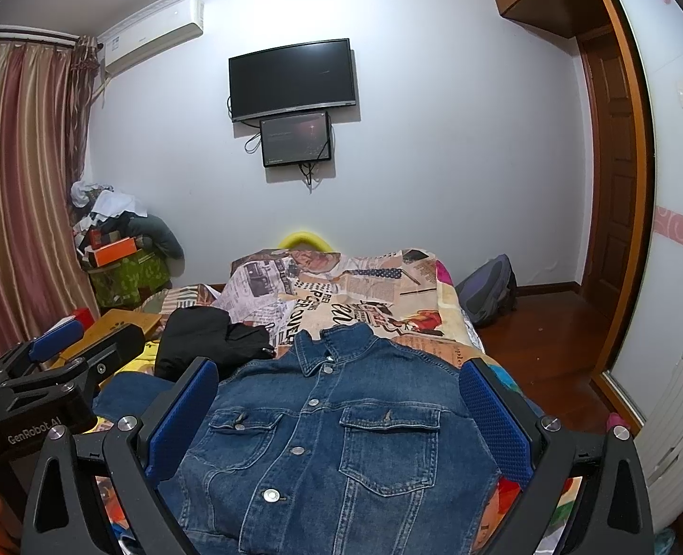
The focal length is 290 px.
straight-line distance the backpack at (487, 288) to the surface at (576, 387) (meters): 0.78
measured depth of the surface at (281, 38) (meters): 1.31
